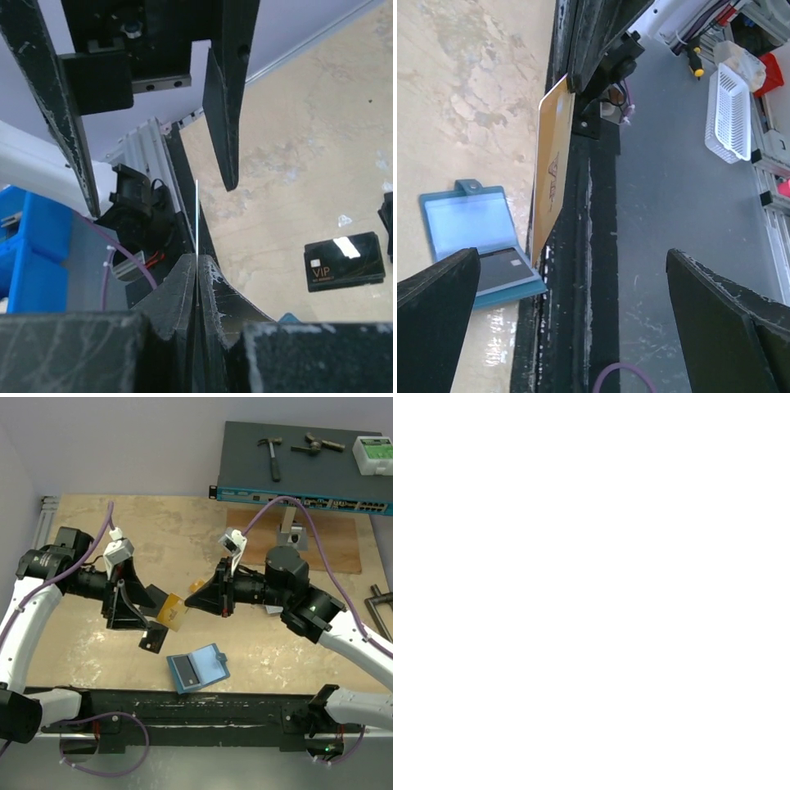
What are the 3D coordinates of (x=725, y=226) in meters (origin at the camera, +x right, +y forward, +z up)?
(0.255, 0.680, -0.058)

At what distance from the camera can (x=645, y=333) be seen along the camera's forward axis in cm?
48.6

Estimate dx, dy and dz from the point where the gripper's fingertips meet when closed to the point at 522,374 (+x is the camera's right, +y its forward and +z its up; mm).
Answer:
(-70, 239, -172)

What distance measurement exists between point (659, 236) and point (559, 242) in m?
0.18

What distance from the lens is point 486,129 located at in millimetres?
490

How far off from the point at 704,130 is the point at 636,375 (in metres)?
0.54

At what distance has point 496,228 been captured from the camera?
429 mm

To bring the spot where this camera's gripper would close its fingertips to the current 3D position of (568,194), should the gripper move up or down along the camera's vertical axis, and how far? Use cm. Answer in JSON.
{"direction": "up", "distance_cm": 2.9}

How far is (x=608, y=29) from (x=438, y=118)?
36.3cm

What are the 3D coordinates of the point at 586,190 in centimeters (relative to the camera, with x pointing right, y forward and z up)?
(-1.1, 53.4, 0.9)

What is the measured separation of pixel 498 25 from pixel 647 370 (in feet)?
1.89

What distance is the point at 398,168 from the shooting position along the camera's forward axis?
0.40 metres

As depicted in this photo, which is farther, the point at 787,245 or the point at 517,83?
the point at 787,245

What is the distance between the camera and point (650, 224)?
1.888 ft

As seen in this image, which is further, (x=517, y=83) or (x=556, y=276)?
(x=517, y=83)

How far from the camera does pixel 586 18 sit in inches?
5.51

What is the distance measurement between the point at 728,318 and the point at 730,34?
1142 millimetres

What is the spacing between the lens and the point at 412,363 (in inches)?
3.55

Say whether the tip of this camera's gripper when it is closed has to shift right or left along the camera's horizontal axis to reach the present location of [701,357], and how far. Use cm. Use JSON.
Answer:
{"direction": "right", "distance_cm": 4.1}

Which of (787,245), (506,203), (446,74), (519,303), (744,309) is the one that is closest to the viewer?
(744,309)

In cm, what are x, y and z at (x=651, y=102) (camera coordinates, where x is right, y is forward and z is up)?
(11.7, 71.5, 19.2)

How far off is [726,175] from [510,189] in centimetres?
48.7

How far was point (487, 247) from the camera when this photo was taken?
41.4cm

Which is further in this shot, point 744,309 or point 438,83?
point 438,83

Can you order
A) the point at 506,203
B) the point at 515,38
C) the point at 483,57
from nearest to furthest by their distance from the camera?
1. the point at 506,203
2. the point at 483,57
3. the point at 515,38

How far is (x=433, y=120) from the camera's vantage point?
45.2cm

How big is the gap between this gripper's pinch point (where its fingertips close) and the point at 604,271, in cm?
35.3
